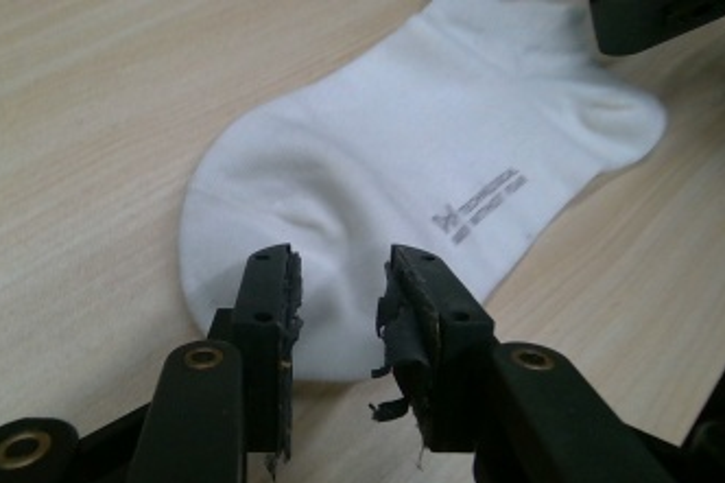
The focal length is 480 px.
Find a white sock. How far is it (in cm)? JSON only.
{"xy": [435, 149], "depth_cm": 15.2}
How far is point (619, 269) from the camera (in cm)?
15.0
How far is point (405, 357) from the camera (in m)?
0.08
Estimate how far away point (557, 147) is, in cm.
16.5
